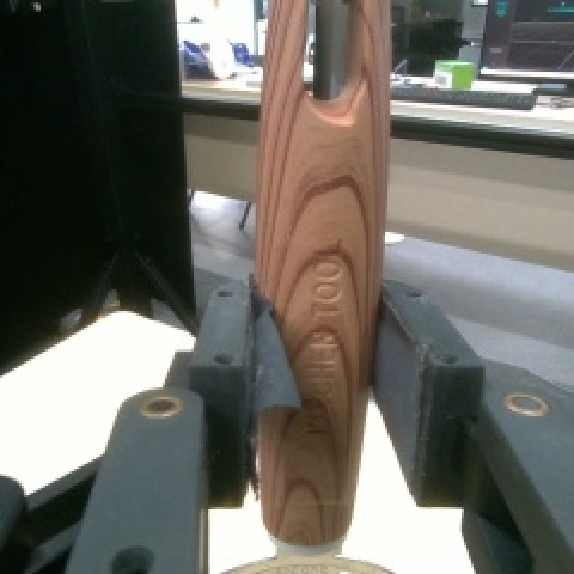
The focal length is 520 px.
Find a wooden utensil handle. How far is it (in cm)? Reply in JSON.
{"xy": [321, 168], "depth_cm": 8.8}
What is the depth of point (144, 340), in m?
0.65
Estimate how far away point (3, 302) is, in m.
1.37
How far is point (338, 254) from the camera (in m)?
0.09
